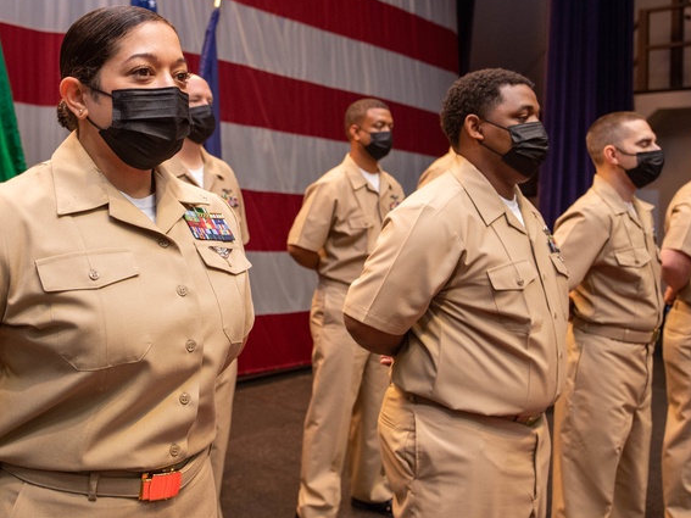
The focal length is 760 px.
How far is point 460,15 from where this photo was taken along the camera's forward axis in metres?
7.38

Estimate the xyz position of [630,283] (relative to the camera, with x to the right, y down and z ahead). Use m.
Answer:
(0.87, 0.07, 2.42)

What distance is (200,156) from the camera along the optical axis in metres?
2.91

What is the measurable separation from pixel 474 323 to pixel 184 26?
361 cm

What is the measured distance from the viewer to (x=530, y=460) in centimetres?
171

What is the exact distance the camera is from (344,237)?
319 cm

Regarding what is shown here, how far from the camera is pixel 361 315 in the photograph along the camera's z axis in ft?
5.51

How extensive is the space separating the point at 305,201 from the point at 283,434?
1.48 metres

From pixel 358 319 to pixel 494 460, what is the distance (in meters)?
0.40

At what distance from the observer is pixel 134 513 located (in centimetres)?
102

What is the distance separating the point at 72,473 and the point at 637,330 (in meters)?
1.91

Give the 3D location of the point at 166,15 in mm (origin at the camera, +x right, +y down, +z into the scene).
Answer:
(-1099, -1495, 4466)

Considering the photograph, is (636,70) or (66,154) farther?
(636,70)

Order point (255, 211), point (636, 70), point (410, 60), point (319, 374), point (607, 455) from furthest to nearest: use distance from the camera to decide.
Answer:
1. point (636, 70)
2. point (410, 60)
3. point (255, 211)
4. point (319, 374)
5. point (607, 455)

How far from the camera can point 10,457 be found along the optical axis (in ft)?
3.21

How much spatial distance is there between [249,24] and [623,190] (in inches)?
126

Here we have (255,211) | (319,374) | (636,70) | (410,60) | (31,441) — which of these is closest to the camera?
(31,441)

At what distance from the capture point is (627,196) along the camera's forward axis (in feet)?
8.49

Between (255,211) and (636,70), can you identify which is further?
(636,70)

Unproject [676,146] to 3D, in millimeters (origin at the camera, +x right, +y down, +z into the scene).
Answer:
(3784, -1306, 8987)

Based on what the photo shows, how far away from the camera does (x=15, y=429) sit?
0.99 metres

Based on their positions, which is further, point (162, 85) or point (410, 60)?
point (410, 60)

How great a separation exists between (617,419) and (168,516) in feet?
5.52
